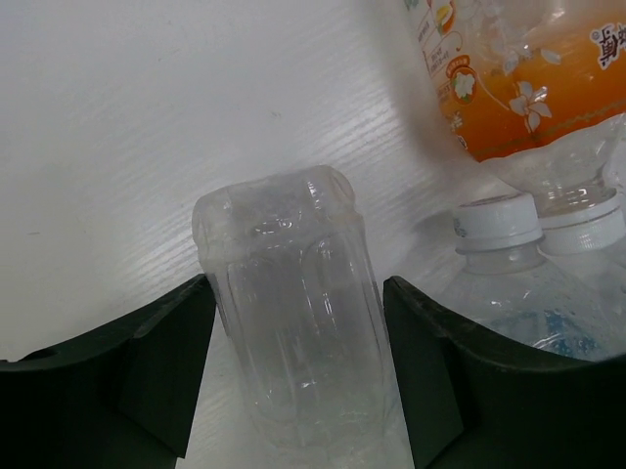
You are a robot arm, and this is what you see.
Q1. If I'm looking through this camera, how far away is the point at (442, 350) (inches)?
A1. Maybe 3.4 inches.

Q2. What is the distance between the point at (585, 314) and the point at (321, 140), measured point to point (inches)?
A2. Close to 4.8 inches.

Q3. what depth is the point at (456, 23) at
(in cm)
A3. It's roughly 12.5 centimetres from the lens.

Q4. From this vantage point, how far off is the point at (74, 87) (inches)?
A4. About 6.6 inches from the camera.

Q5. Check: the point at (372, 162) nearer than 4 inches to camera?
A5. No

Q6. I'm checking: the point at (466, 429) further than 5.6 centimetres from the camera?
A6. Yes

